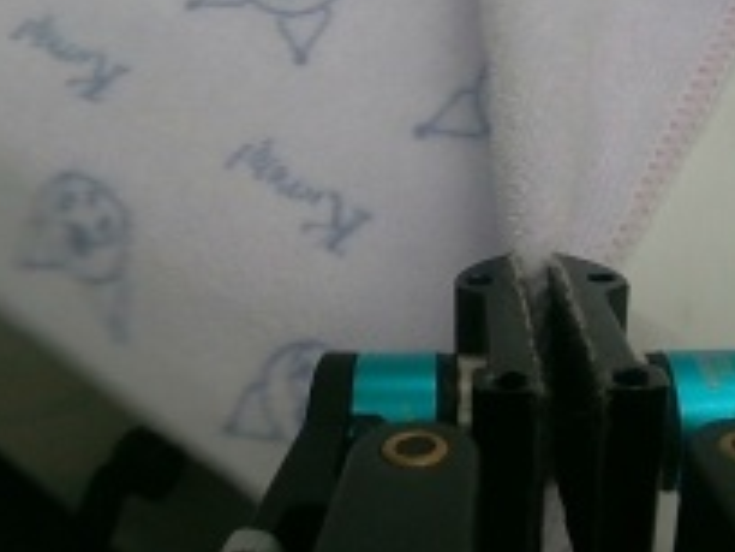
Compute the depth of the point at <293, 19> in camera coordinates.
~14.7 cm
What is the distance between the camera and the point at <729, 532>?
~5.7 cm
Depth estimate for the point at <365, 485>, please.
~6.5 cm
